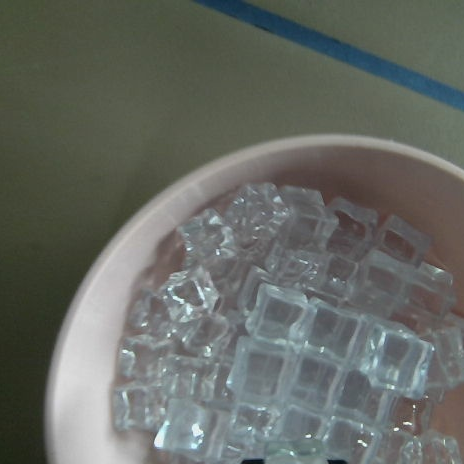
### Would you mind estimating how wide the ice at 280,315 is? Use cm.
2.4 centimeters

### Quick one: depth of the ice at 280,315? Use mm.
203 millimeters

